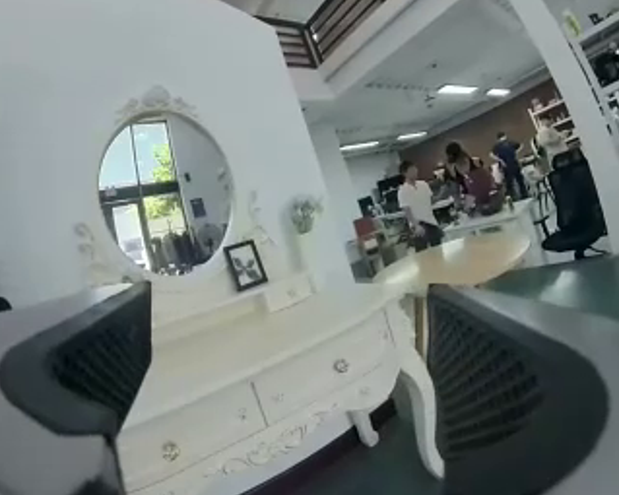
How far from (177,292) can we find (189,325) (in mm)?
111

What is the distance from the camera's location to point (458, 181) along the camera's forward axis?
3.27 metres

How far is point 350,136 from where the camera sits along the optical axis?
15.751 feet

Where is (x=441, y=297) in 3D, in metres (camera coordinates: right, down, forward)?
(0.038, 0.016, 0.086)

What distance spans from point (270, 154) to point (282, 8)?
4403mm

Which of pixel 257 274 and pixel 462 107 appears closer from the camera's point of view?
pixel 257 274

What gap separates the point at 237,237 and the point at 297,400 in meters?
0.57

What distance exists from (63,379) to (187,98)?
1.16 metres

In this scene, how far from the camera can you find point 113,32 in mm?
778

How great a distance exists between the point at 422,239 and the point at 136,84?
129.83 inches

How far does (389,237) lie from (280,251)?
323.7 centimetres

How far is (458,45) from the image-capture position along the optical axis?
2.99 m

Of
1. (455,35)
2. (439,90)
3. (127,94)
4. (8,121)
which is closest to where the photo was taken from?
(8,121)

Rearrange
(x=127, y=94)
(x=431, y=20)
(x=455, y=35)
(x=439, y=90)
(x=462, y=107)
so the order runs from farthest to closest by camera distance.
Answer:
1. (x=462, y=107)
2. (x=439, y=90)
3. (x=455, y=35)
4. (x=431, y=20)
5. (x=127, y=94)

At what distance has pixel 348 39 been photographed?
2.93 metres

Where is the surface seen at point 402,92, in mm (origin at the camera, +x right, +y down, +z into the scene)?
(1520, -2323, 4034)

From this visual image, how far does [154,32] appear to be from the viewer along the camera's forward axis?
2.883 feet

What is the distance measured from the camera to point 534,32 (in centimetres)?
157.2

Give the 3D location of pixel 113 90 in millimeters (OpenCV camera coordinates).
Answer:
(-700, -514, 793)

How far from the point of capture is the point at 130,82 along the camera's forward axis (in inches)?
32.60

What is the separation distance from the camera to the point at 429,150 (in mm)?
5107

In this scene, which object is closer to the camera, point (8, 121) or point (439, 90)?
point (8, 121)

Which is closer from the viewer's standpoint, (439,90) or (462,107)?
(439,90)
